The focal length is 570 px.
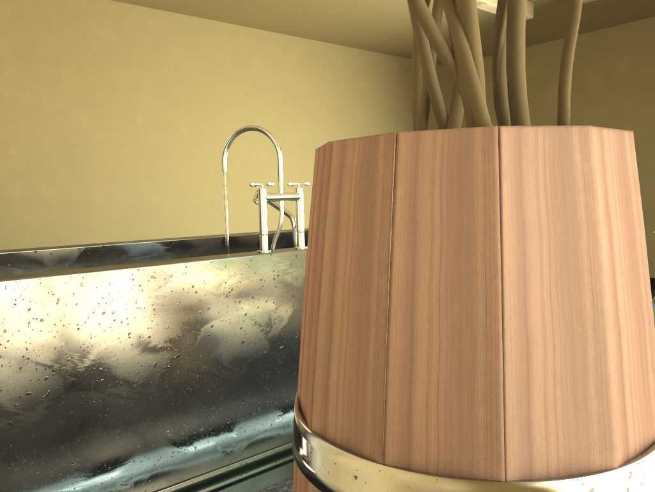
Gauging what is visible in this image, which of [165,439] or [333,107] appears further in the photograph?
[333,107]

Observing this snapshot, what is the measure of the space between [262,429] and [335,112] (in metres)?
5.01

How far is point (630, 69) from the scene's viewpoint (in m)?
5.94

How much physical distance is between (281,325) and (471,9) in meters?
1.84

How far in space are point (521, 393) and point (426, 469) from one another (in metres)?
0.06

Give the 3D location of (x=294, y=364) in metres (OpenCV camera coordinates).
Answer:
(-0.12, 0.46, 2.07)

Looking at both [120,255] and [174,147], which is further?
[174,147]

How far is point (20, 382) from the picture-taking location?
149cm

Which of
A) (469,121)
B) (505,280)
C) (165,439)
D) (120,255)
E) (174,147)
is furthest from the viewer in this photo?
(174,147)

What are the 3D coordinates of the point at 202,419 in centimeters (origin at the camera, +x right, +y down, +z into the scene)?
(-41, 59, 184)

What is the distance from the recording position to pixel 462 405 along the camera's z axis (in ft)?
0.84

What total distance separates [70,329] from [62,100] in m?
3.68

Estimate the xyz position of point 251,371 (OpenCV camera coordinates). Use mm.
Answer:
(-263, 462, 1950)

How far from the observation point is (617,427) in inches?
10.3

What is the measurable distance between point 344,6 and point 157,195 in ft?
7.97

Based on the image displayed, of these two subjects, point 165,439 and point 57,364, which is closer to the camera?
point 57,364

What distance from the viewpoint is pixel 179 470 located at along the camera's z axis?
5.89 feet

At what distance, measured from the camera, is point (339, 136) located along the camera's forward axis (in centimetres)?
657

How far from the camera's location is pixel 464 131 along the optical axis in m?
0.26

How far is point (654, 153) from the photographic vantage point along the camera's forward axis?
19.1ft

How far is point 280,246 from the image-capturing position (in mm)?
3192

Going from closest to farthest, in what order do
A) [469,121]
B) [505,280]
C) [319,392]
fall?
[505,280]
[469,121]
[319,392]

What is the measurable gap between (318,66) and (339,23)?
72 centimetres
